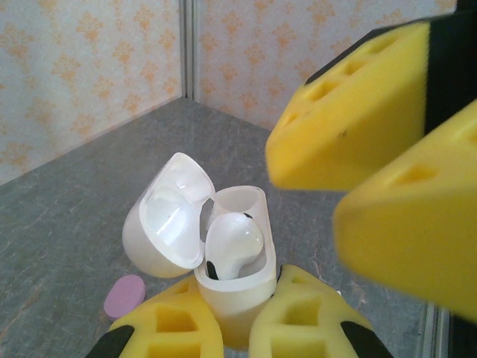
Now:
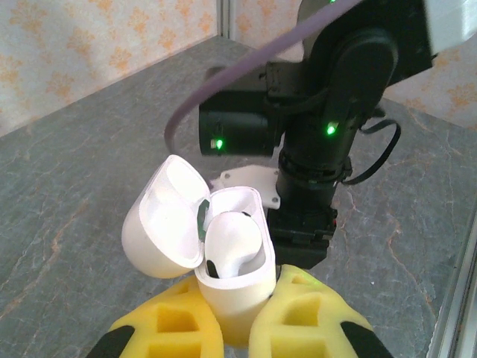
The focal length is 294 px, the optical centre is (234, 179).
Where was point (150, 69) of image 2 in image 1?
[114, 133]
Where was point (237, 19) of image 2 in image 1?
[201, 82]
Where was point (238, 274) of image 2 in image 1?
moved
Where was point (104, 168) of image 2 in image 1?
[62, 246]
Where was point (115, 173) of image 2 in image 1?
[74, 252]
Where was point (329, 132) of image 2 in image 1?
moved
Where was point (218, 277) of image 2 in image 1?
moved
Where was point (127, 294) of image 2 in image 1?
out of view
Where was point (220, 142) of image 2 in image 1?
moved
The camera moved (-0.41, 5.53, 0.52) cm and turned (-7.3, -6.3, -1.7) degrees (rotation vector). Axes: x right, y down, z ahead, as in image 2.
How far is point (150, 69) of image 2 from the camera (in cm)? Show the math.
Same point in image 1: (114, 133)
Lens distortion: small
With the camera's turn undone = (114, 133) rotated by (7.3, 6.3, 1.7) degrees = (149, 93)
Disparity in y = 93 − 69 = 24 px
Pixels from centre = 93 − 179 = -86 px
Depth = (focal length × move down − pixels from centre × move ahead) / disparity = (294 × 5.53 − (-86) × 0.52) / 24 = (1625.82 − (-44.72)) / 24 = 1670.54 / 24 = 69.6 cm
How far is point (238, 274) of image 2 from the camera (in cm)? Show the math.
Same point in image 1: it moved, so can't triangulate
Depth ≈ 7.5 cm
